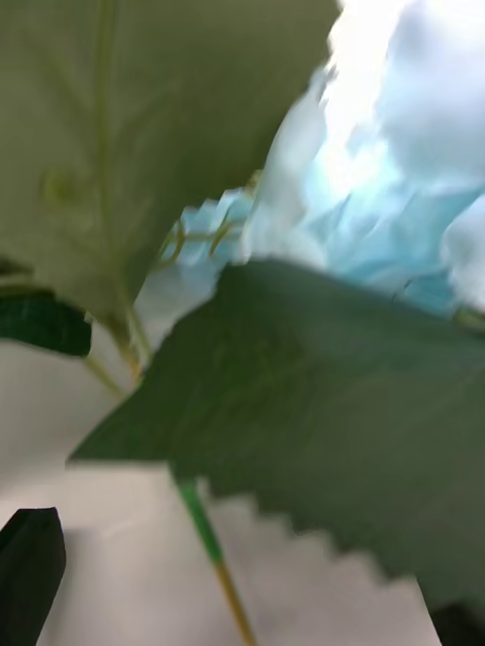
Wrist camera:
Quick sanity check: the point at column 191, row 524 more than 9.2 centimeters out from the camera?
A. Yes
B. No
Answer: A. Yes
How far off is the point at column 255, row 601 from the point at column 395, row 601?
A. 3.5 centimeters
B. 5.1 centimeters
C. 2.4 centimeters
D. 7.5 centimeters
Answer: B. 5.1 centimeters
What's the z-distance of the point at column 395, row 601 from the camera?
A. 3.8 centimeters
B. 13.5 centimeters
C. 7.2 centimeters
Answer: B. 13.5 centimeters
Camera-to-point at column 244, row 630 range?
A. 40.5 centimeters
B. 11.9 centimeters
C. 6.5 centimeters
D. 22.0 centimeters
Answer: B. 11.9 centimeters
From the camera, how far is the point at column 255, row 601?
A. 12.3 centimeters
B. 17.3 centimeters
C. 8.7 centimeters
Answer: A. 12.3 centimeters
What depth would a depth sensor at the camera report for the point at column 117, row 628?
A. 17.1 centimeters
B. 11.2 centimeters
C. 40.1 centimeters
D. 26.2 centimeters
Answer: B. 11.2 centimeters
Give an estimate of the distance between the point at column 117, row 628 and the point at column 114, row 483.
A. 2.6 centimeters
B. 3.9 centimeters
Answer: B. 3.9 centimeters
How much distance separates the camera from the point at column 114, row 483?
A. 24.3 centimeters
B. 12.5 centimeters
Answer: B. 12.5 centimeters
